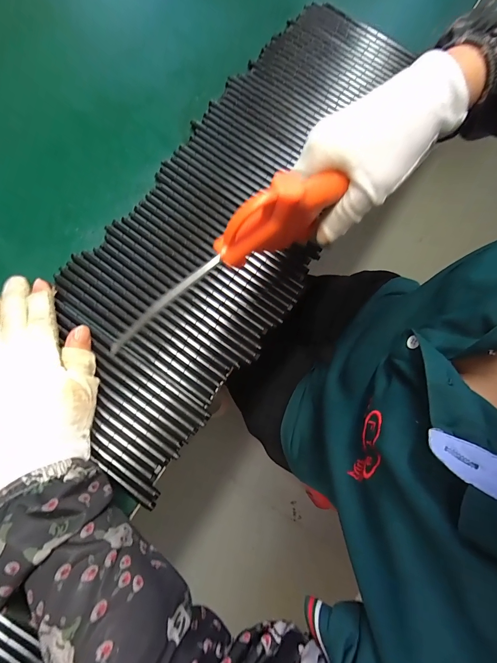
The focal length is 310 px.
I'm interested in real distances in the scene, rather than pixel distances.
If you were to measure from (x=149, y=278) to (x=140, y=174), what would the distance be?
112mm

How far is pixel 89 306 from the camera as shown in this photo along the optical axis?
0.27m

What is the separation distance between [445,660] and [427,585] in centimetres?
2.5

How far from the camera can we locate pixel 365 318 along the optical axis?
16.21 inches

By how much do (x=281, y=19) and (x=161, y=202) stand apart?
17.79 inches

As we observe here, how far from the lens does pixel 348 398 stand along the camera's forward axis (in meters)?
0.34

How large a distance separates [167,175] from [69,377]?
207 millimetres

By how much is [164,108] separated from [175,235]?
5.78 inches

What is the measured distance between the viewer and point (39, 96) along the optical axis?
1.074ft

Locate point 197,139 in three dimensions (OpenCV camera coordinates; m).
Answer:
(-0.052, -0.193, 0.316)

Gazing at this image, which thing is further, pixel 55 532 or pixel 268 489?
pixel 268 489

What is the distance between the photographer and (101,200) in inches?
11.74

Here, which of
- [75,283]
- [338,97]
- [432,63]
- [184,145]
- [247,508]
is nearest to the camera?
[432,63]

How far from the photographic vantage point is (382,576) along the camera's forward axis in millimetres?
168

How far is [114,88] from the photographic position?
1.086 ft

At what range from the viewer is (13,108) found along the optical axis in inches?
12.81

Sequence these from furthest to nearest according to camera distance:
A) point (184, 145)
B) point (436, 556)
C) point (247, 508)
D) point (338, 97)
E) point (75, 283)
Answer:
point (247, 508) > point (338, 97) > point (184, 145) > point (75, 283) > point (436, 556)

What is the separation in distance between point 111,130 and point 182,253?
0.15 meters

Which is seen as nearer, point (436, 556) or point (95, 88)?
point (436, 556)

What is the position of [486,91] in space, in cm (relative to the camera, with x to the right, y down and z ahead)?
(13.6, -13.7, 18.0)

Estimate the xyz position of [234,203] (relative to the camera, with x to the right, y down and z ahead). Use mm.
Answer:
(-14, -124, 305)

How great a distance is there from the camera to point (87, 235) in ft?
0.96

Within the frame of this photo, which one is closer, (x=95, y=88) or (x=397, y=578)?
(x=397, y=578)
